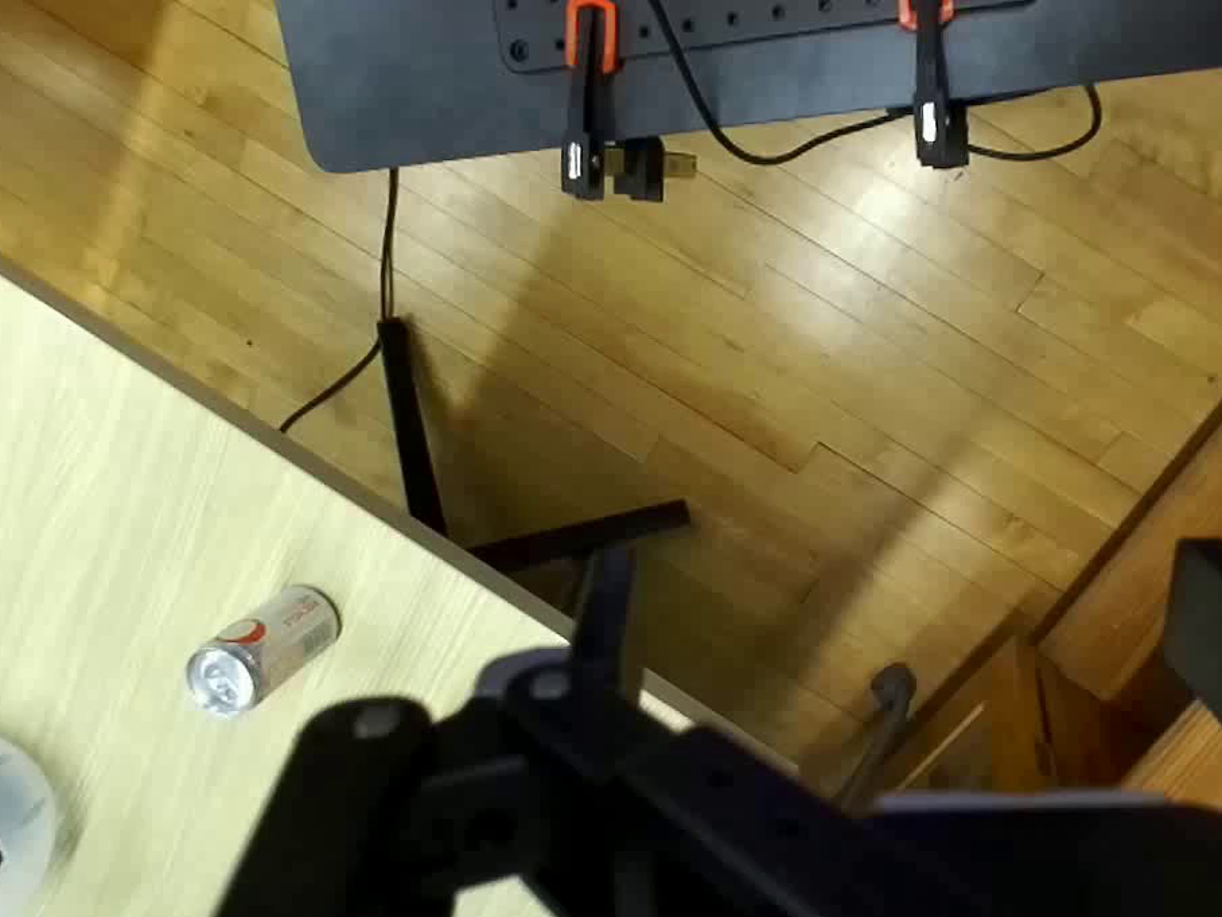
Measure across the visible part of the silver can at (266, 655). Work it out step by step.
Actual size ≈ 5.1 cm
Endpoints: (240, 620), (284, 680)
Size in the image = √((284 − 240)² + (680 − 620)²) = 74 px
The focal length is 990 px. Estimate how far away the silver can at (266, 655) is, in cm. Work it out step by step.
Distance from the camera = focal length × actual size ÷ size in the image = 990 × 5.1 ÷ 74 = 68.2 cm
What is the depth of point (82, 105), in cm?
132.4
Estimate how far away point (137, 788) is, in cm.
86.6
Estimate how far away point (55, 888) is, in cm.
94.1
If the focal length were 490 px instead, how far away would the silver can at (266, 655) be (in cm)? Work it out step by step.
Distance from the camera = focal length × actual size ÷ size in the image = 490 × 5.1 ÷ 74 = 33.8 cm
